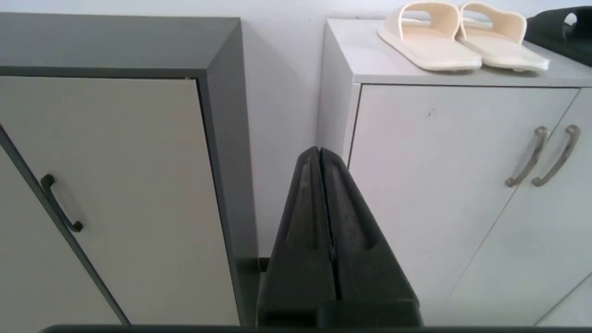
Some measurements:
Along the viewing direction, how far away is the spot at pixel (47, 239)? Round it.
53 centimeters

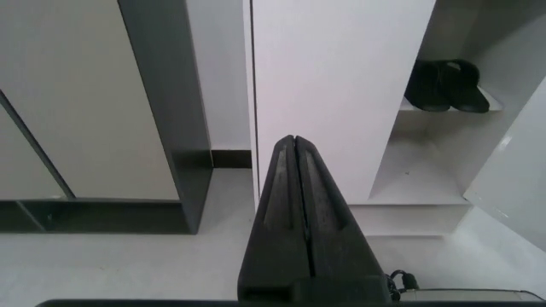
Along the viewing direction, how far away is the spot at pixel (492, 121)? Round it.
59 centimeters

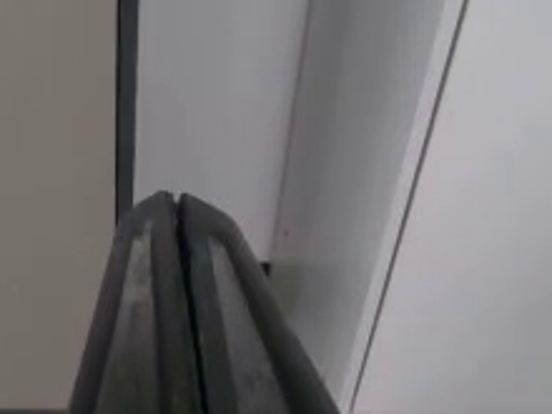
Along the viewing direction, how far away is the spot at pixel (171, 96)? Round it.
82 centimeters

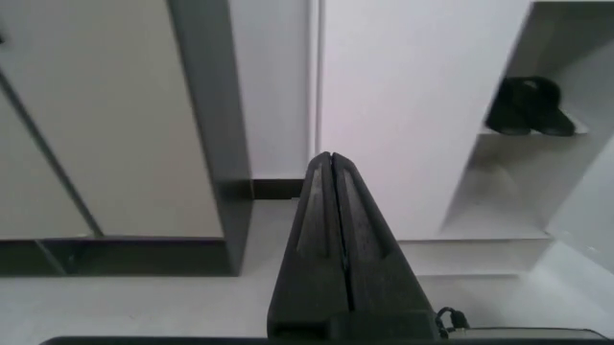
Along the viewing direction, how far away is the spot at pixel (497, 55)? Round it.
44 centimeters

